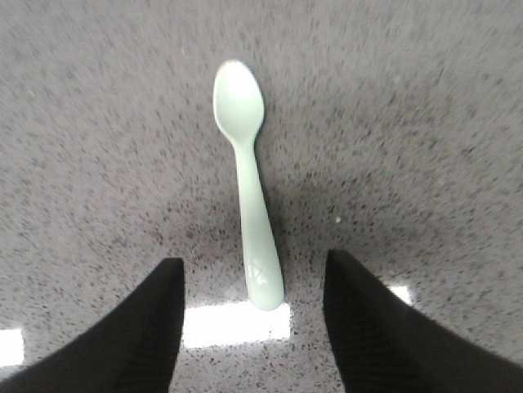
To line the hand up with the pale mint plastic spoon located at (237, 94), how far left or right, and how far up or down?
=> Left: 0.3in and up: 1.1in.
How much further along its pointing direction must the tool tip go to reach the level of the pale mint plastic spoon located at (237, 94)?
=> 6.4in.
